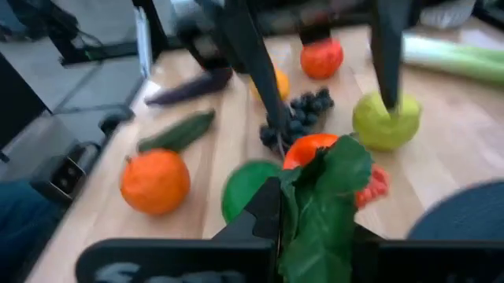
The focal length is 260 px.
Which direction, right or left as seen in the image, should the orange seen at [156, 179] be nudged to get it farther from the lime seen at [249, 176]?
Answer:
left
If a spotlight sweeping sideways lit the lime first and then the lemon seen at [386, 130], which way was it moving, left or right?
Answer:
right
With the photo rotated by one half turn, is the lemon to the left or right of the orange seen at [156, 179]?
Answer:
left
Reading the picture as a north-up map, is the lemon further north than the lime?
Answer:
yes
